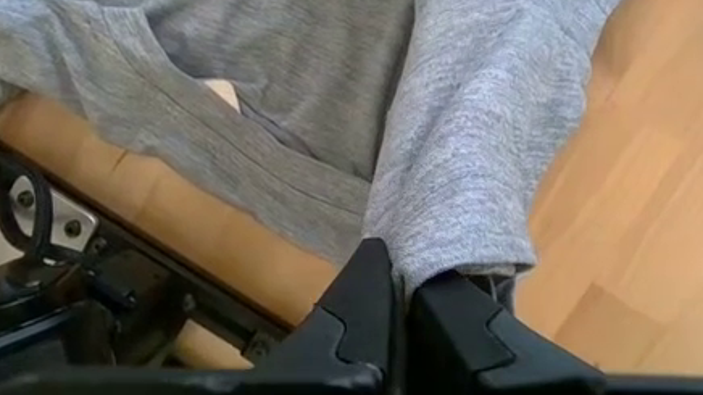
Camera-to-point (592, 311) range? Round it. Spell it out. twenty-nine centimetres
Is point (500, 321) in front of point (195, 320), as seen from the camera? yes
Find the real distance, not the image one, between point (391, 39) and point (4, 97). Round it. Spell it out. twenty-two centimetres
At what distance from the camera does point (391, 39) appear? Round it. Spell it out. twenty-seven centimetres
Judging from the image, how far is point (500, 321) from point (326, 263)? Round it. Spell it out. twenty-three centimetres
